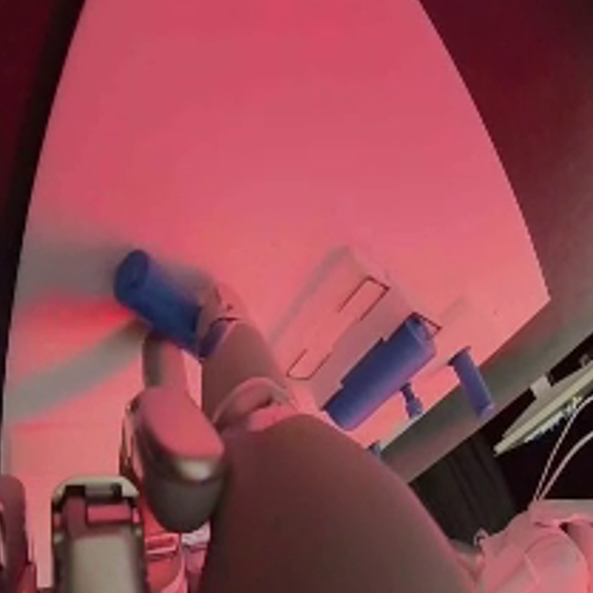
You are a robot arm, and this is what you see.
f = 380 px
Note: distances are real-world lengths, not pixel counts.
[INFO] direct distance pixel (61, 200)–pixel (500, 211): 201 millimetres
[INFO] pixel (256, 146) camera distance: 111 millimetres
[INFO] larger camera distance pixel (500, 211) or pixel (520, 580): pixel (520, 580)
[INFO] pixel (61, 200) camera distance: 88 millimetres
